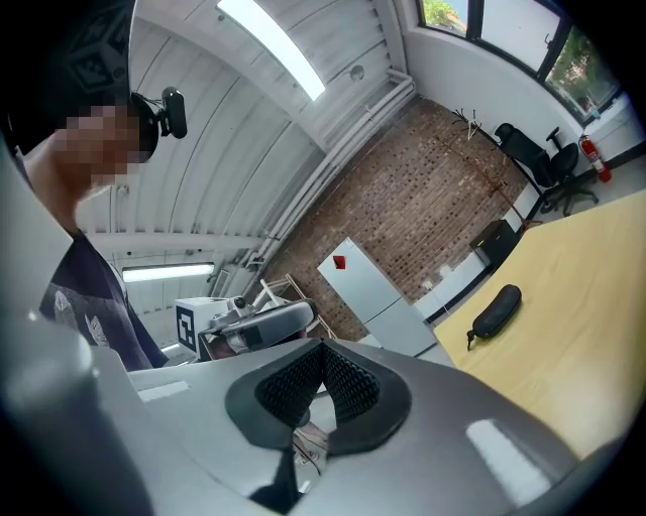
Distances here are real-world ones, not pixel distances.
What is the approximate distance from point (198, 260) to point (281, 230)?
1.36 m

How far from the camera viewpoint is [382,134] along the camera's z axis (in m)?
1.81

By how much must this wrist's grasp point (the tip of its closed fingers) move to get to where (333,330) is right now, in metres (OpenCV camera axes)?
(0.160, 1.061, 2.198)

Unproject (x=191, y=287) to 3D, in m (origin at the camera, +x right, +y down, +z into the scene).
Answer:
(-2.344, 0.482, 2.168)

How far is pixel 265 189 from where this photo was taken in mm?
1907

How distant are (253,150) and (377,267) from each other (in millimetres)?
1825

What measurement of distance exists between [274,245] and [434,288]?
2.40 meters

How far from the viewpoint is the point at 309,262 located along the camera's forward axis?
2421 millimetres

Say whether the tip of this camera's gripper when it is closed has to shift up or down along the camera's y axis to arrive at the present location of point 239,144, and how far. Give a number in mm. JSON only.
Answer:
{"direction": "up", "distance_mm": 1237}

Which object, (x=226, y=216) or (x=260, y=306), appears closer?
(x=226, y=216)

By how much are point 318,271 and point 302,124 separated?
195.4 centimetres

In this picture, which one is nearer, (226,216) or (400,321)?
(400,321)

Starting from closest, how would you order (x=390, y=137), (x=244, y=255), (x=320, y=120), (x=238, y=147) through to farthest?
(x=238, y=147) < (x=320, y=120) < (x=390, y=137) < (x=244, y=255)

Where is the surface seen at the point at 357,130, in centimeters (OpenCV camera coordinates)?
(43.5, -167.9, 158.4)

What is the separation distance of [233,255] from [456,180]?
11.670 ft

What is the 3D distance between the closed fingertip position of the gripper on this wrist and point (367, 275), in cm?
144.9

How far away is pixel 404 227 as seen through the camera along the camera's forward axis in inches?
71.27

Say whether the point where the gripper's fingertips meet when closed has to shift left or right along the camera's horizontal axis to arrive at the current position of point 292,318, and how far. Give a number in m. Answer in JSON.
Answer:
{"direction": "left", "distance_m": 0.022}

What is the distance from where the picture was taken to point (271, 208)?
87.81 inches

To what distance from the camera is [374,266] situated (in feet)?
4.77

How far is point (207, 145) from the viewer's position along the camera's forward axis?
1001 mm

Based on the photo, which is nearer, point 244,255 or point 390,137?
point 390,137

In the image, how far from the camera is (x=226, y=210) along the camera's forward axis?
67.40 inches

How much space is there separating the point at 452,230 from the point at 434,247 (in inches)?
12.84

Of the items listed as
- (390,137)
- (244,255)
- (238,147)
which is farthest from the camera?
(244,255)

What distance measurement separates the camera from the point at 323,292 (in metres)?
2.34

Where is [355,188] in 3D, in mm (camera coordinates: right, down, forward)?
(458, -1032, 2047)
